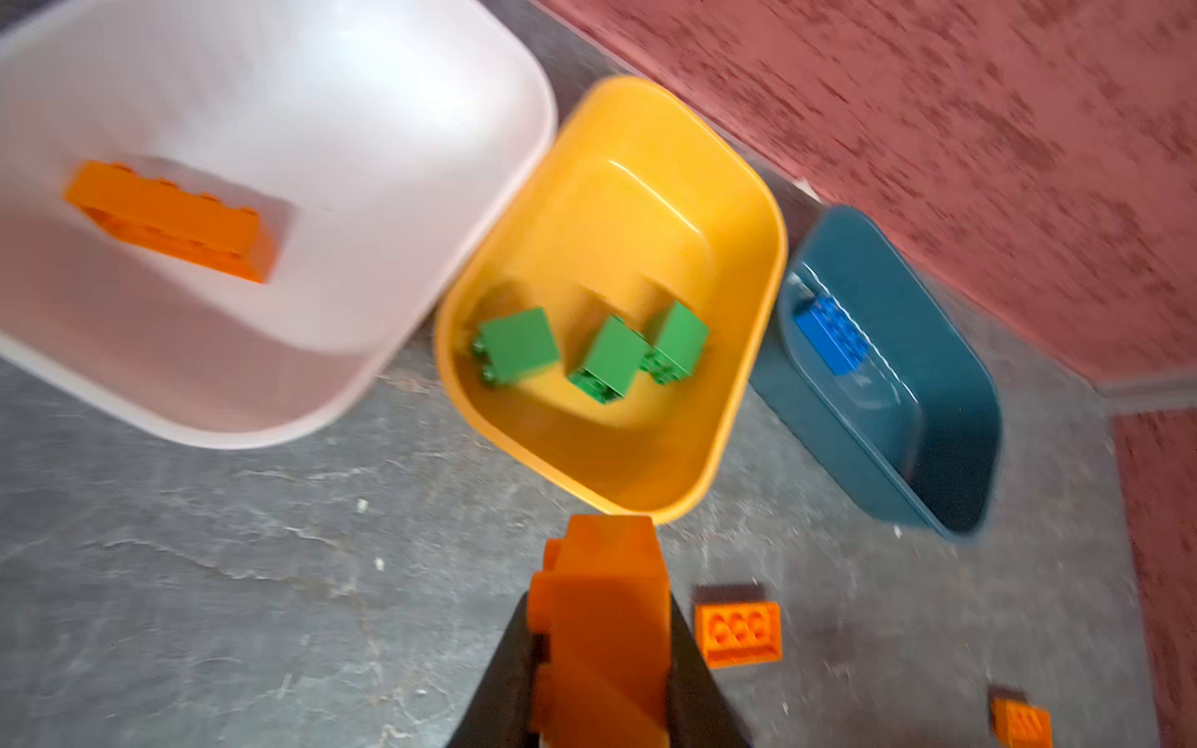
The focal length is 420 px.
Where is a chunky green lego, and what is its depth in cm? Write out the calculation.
Pixel: (513, 346)
Endpoints: (479, 359), (551, 334)
Size in the image = sqrt((551 - 479)^2 + (359 - 334)^2) = 76 px
Real size ≈ 4.2 cm
Depth = focal length * real size / size in the image = 420 * 4.2 / 76 = 23.2 cm
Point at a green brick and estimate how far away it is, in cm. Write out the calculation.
Pixel: (675, 331)
Endpoints: (648, 336), (701, 353)
Size in the image = sqrt((701 - 648)^2 + (353 - 336)^2) = 56 px
Real size ≈ 3.8 cm
Depth = focal length * real size / size in the image = 420 * 3.8 / 56 = 28.5 cm
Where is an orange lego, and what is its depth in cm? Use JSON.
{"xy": [156, 216], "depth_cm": 18.2}
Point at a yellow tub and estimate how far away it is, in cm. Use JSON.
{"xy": [642, 219], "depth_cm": 32.7}
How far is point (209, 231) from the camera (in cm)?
18.8
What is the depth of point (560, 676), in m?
0.07
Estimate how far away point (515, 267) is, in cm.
27.4
